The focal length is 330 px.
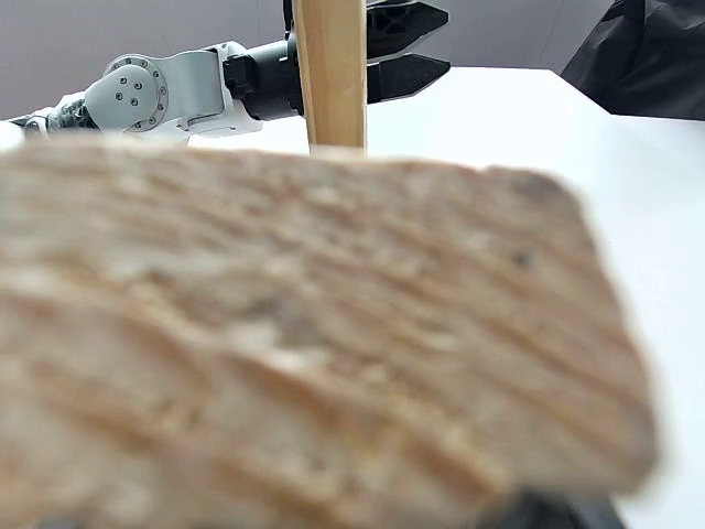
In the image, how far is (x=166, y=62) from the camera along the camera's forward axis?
251 millimetres

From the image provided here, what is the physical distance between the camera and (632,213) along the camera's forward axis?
44.4cm

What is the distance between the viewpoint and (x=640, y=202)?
460 mm

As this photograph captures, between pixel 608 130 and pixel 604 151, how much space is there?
92 millimetres

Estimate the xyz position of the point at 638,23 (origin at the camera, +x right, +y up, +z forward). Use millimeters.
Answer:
(713, 628, 783)

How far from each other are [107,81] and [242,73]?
11.0 cm

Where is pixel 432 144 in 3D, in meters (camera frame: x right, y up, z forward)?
(0.147, 0.229, 0.545)

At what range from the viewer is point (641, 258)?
1.264 ft

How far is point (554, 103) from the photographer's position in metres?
0.674

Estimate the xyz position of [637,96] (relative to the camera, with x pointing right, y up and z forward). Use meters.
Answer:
(0.729, 0.465, 0.817)

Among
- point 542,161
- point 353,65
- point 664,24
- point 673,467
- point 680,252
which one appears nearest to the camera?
point 353,65

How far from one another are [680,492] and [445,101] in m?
0.665

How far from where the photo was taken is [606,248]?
15.51 inches

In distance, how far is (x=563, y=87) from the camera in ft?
2.415

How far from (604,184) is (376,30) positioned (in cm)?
43.1

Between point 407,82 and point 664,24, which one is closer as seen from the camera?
point 407,82

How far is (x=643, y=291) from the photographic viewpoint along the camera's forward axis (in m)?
0.353

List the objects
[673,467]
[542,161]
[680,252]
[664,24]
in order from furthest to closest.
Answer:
[664,24]
[542,161]
[680,252]
[673,467]

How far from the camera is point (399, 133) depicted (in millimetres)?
567

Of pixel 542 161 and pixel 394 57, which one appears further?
pixel 542 161

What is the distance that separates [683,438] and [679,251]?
0.831ft

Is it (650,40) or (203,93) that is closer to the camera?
(203,93)

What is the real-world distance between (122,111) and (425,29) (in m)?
0.243
